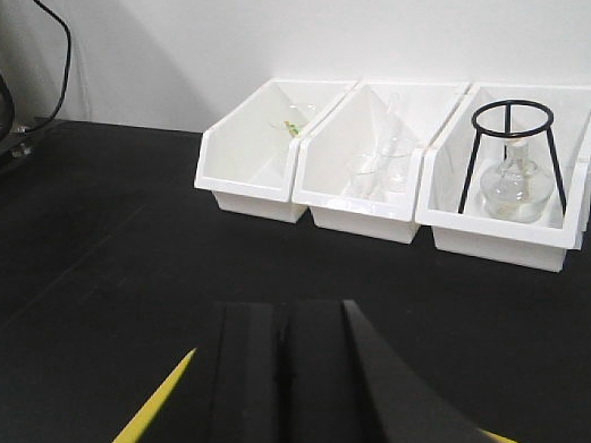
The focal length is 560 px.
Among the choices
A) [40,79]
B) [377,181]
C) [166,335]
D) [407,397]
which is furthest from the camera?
[40,79]

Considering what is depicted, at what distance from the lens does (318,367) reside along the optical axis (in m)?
0.094

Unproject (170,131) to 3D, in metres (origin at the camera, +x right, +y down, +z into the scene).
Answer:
(-0.242, -0.174, 1.075)

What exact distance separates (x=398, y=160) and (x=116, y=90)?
0.602 meters

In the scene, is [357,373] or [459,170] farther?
[459,170]

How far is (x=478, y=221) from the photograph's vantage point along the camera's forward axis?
0.582 metres

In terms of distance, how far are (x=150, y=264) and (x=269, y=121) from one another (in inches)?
11.42

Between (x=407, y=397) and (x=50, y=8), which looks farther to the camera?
(x=50, y=8)

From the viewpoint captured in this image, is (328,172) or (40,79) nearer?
(328,172)

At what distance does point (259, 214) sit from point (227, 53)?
302 millimetres

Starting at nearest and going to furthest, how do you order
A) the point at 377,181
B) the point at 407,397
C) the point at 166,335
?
the point at 407,397, the point at 166,335, the point at 377,181

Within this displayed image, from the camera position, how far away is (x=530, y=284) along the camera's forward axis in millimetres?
585

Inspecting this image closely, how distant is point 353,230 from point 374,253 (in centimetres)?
4.6

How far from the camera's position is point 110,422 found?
21.59 inches

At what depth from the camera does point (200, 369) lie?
0.303ft

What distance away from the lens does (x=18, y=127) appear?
1.085 meters

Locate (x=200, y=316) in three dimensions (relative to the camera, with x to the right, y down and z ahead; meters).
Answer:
(-0.108, 0.108, 0.642)

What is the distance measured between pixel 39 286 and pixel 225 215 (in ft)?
0.868

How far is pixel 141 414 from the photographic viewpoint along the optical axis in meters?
0.502

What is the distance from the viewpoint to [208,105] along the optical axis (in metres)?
0.995

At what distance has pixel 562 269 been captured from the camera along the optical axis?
59.4 cm

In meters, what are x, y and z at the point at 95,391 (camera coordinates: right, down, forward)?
(-0.205, 0.174, 0.584)

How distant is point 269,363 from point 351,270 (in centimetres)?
56.7
